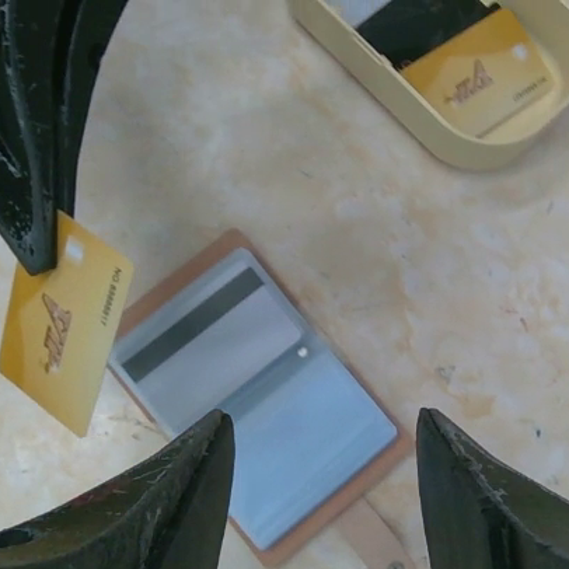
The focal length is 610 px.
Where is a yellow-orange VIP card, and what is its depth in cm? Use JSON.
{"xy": [482, 76], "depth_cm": 35.9}
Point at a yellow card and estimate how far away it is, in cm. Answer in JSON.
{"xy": [66, 300], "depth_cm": 23.0}
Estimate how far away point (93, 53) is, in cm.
21.3
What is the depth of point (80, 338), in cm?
23.1
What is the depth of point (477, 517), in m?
0.09
